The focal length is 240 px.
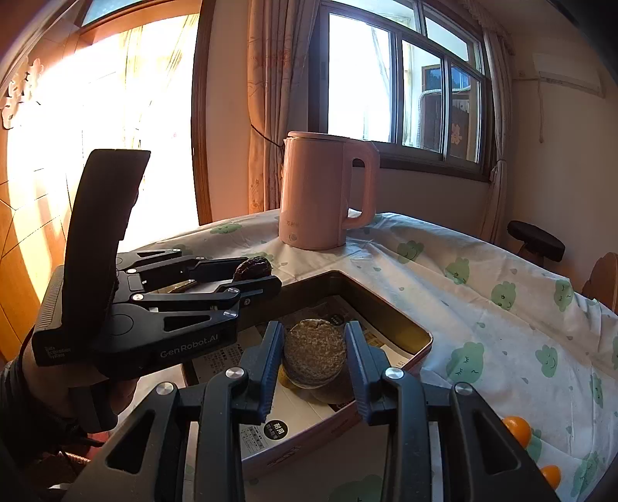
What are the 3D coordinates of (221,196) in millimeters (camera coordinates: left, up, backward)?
(420, 326, -1020)

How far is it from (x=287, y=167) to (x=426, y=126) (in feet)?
5.074

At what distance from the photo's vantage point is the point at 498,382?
16.7 centimetres

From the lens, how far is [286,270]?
1.221 feet

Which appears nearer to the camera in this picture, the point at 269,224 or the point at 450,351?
the point at 450,351

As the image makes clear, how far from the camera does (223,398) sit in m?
0.063

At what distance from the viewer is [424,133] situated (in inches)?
54.56

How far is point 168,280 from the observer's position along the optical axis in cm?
16.1

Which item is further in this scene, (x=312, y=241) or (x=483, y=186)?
(x=483, y=186)

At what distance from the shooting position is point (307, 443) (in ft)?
0.403

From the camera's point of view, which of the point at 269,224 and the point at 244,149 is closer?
the point at 269,224

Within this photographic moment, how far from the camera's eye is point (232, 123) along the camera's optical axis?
0.866 meters

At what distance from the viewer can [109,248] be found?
7.0 centimetres

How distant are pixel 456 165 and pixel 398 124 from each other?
0.714m

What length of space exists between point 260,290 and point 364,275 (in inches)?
8.90

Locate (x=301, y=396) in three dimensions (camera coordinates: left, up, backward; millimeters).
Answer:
(9, -113, -183)

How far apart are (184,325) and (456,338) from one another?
0.900ft

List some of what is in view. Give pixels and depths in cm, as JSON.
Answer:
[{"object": "brown fruit", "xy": [315, 353], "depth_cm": 11.0}]
